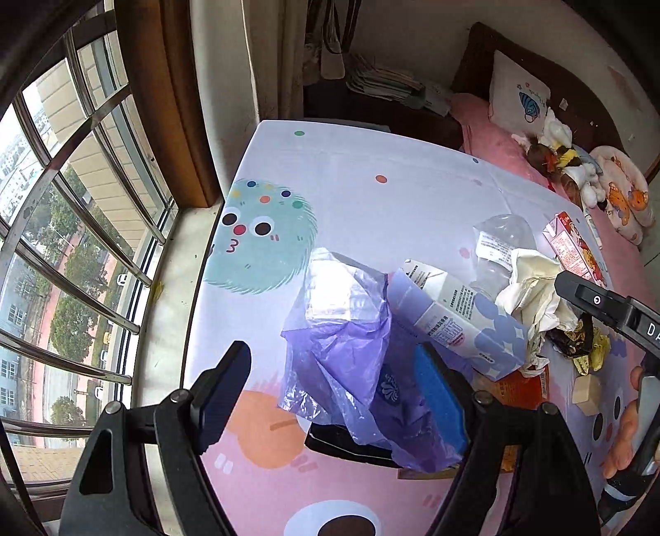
How far into the scene is the point at x=118, y=191, counting from the camera?
34.7 cm
Which is farther from the spot the photo was taken from, the lilac-and-white carton at x=458, y=318 or the point at x=174, y=243?
The point at x=174, y=243
Give a pixel on the cartoon-print table cover, and its distance along the optical axis in cm.
x=371, y=206, 22.9 cm
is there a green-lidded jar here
No
How far off is the point at x=523, y=270 from whoever took this picture?
15.2 cm
